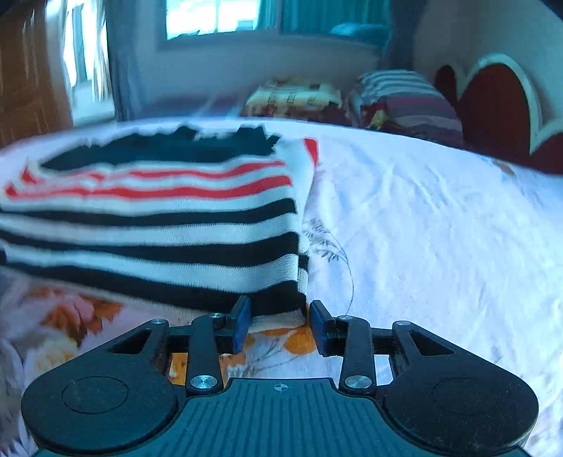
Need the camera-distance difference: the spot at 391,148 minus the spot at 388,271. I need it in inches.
About 6.8 inches further away.
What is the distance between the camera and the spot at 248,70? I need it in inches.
The depth is 57.6 inches.
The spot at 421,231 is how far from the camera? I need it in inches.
About 8.9 inches.
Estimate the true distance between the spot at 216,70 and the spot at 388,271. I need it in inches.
They're about 71.5 inches apart.
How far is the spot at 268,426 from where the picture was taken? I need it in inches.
1.7 inches or so.
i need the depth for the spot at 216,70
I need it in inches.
Maybe 57.3 inches.
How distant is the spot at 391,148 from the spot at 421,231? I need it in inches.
roughly 7.7 inches
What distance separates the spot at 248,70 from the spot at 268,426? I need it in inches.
73.3 inches
